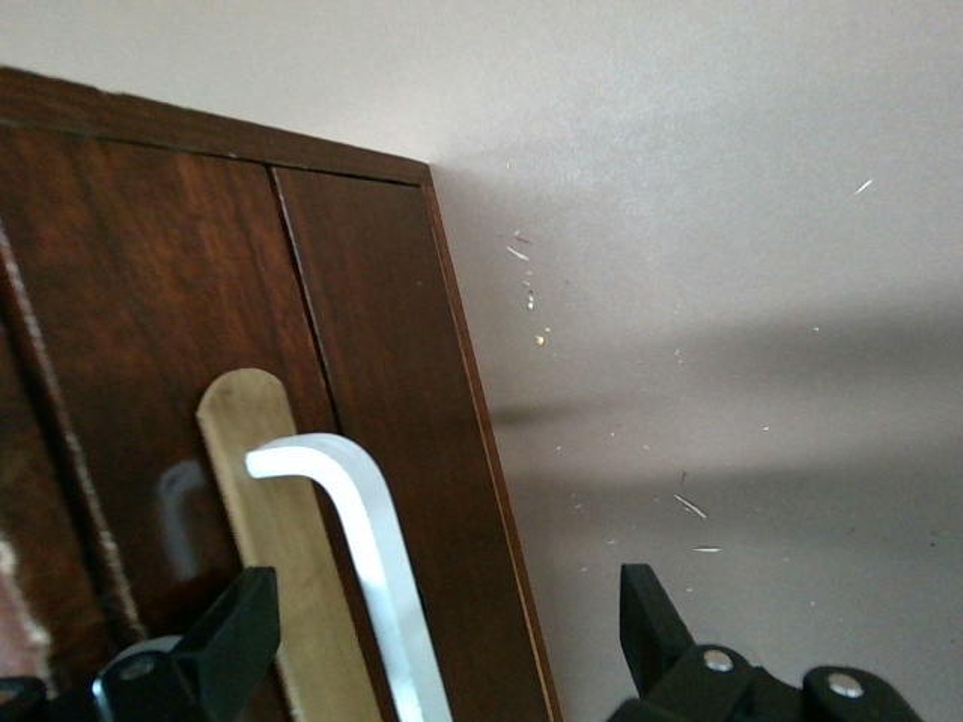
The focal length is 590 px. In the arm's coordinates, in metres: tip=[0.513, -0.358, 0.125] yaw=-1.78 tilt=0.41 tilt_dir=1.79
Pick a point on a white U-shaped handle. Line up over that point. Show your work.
White U-shaped handle: at (361, 557)
Where the gripper would land: (449, 587)
Gap right in the picture ≈ -0.013 m
Gap up in the picture ≈ 0.021 m
Picture right, in the arm's axes = (cos(yaw), sin(yaw)) = (cos(-1.78), sin(-1.78)) = (-0.208, -0.978)
Picture up, in the arm's axes = (-sin(yaw), cos(yaw)) = (0.978, -0.208)
Move = gap right × picture right + gap up × picture up = -0.013 × (-0.208, -0.978) + 0.021 × (0.978, -0.208) = (0.023, 0.008) m
Goal = tip + move = (0.513, -0.358) + (0.023, 0.008) = (0.536, -0.350) m
Distance to move = √(0.023² + 0.008²) = 0.024 m
Lined up already (within 0.02 m)? 0.024 ≥ 0.02, so no
